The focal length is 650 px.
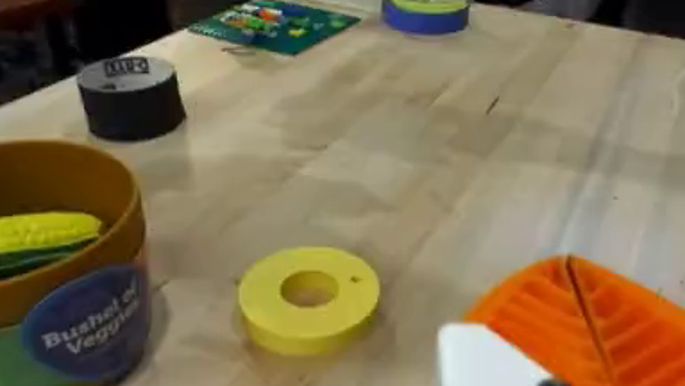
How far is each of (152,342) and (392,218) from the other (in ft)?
0.655

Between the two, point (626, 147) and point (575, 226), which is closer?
point (575, 226)

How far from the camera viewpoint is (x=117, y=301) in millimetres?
339

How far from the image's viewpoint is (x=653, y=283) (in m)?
0.434

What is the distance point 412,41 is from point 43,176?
1.781 ft

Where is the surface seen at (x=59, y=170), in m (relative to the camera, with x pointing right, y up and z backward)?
(-0.167, 0.012, -0.410)

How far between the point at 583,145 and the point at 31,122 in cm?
52.1

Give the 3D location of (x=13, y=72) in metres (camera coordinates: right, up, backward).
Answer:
(-1.461, 0.531, -3.131)

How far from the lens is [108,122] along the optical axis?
0.608 m

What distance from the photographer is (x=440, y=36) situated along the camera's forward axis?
862 mm

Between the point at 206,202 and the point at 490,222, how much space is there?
22.5 cm

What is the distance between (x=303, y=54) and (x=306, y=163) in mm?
264

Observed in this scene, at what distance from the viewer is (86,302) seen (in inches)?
12.66

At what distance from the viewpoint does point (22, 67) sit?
10.471ft

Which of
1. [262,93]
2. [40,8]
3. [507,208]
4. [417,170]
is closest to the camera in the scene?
[507,208]

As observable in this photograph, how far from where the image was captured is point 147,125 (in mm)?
614

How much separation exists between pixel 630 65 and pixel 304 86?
15.74 inches

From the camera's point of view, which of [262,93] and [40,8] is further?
[40,8]

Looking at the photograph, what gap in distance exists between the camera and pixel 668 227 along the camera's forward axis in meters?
0.490

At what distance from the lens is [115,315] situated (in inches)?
13.42

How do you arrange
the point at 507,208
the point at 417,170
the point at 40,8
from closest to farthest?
the point at 507,208 → the point at 417,170 → the point at 40,8

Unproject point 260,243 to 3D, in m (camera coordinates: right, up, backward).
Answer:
(-0.059, -0.038, -0.481)

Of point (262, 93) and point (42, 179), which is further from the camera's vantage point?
point (262, 93)
